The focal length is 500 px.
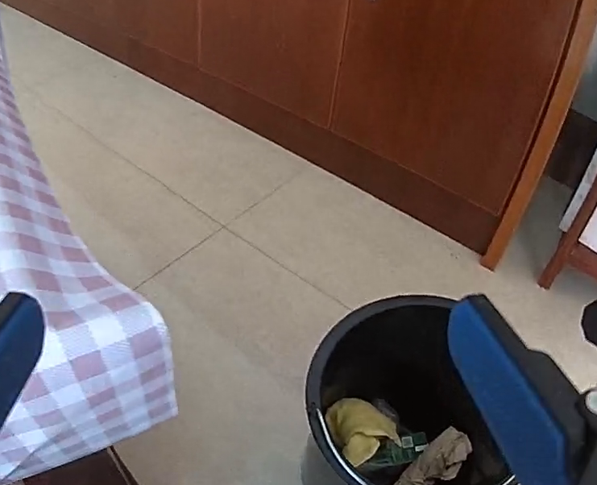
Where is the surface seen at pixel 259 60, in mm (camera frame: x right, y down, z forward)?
(-81, -385, 996)

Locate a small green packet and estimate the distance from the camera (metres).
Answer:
(397, 451), 0.585 metres

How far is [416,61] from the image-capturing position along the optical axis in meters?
0.783

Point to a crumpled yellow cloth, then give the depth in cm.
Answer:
[357,423], 56.3 cm

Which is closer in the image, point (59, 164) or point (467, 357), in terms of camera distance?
point (467, 357)

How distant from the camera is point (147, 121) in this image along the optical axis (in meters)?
1.126

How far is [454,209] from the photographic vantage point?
2.978 feet

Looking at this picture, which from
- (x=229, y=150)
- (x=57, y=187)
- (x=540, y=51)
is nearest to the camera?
(x=540, y=51)

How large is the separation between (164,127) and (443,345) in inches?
33.11

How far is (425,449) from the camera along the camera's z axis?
0.569 meters

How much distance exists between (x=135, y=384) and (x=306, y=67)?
818 mm

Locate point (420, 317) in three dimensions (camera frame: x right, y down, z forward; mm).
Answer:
(134, 84, 531)

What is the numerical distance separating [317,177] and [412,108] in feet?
0.928

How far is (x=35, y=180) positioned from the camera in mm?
298

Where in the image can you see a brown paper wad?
(437,455)

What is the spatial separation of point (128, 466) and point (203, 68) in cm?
89.9

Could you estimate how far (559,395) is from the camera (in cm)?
7.8

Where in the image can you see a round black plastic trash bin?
(341, 483)

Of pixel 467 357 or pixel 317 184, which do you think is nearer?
pixel 467 357

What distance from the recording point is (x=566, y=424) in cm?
7.1

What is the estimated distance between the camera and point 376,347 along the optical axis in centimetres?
55.8
